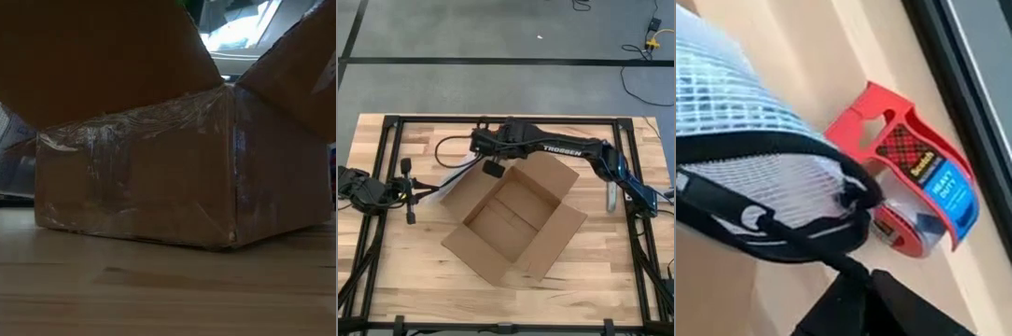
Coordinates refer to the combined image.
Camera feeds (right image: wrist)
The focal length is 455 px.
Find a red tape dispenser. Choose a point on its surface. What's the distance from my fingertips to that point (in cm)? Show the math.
Where the fingertips would meet: pixel (867, 291), depth ≈ 10.9 cm
Red tape dispenser: pixel (917, 188), depth ≈ 24.5 cm
Forward = object depth - fingertip depth = 24.5 - 10.9 = 13.6 cm
Right of the fingertips ≈ 4.0 cm
Down from the fingertips ≈ -3.2 cm
Total distance = √(forward² + right² + down²) = √(13.6² + 4.0² + (-3.2)²) = 14.5 cm
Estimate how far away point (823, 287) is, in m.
0.287
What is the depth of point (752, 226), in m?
0.096
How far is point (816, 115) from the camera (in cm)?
28.6
